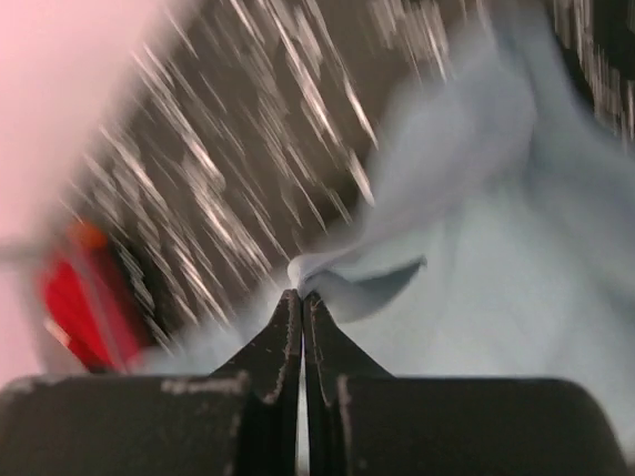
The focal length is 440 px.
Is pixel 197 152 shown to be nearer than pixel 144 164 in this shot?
Yes

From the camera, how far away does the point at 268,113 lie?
515mm

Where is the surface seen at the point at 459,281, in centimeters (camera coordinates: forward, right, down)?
(38.0, 12.3, 3.8)

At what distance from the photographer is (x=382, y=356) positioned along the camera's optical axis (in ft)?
1.416

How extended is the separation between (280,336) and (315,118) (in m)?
0.403

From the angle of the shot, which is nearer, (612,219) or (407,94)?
(612,219)

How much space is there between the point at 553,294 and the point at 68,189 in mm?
814

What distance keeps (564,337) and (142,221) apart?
0.623 metres

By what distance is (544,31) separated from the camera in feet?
1.093

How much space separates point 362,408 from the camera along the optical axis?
1.28 inches

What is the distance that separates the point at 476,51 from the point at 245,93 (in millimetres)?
279

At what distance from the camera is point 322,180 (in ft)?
1.572

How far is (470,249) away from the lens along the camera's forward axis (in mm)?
372

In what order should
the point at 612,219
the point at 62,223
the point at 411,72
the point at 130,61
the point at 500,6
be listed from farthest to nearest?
the point at 62,223, the point at 130,61, the point at 411,72, the point at 500,6, the point at 612,219

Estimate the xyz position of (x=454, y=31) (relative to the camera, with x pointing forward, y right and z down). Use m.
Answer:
(0.373, 0.117, -0.176)

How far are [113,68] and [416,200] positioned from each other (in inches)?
18.63

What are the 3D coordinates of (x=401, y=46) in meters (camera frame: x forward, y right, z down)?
(0.404, 0.077, -0.178)

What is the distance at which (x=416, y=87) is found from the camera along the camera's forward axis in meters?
0.400

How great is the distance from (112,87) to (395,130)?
0.446 m

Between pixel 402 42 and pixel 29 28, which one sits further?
pixel 29 28

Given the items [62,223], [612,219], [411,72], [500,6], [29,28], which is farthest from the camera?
[62,223]

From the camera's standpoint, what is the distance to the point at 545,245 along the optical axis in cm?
33.6

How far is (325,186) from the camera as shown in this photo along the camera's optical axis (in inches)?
18.78
